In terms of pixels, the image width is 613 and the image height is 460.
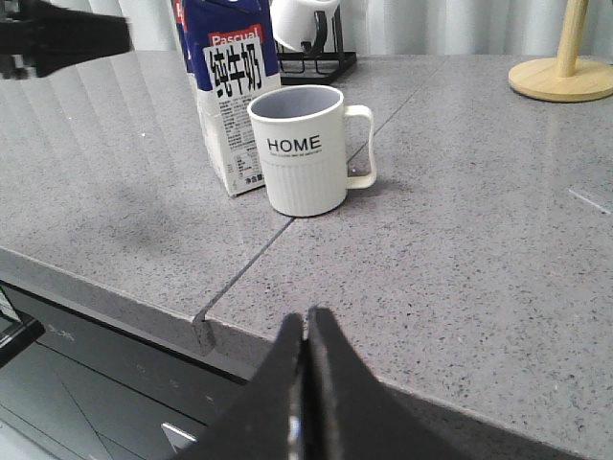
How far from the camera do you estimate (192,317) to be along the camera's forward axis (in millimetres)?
341

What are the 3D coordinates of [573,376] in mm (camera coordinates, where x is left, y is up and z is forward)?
(-148, -86, 261)

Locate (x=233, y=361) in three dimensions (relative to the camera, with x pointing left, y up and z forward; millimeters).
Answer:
(54, -109, 362)

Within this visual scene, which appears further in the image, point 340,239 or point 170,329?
point 340,239

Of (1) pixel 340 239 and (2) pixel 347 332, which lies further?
(1) pixel 340 239

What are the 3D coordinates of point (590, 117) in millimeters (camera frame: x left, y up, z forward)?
(-307, 109, 509)

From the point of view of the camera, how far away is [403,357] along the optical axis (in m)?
0.286

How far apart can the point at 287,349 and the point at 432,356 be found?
0.707 feet

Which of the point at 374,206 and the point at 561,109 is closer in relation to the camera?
the point at 374,206

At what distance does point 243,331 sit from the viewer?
324mm

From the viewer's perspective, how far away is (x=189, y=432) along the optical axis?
1.789 feet

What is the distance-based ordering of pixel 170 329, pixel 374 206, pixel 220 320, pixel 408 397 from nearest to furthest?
pixel 408 397, pixel 220 320, pixel 170 329, pixel 374 206

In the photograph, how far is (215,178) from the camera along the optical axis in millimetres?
517

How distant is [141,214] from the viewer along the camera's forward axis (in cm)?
47.7

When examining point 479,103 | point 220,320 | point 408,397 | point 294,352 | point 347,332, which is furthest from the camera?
point 479,103

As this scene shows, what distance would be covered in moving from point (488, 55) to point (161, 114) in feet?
1.667

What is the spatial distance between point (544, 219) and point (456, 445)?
0.646 ft

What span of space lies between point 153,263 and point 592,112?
0.483 metres

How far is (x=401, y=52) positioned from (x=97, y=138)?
1.670 feet

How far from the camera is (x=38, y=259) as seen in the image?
0.434m

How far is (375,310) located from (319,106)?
194 mm

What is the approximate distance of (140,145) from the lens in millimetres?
629

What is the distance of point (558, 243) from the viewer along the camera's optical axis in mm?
351
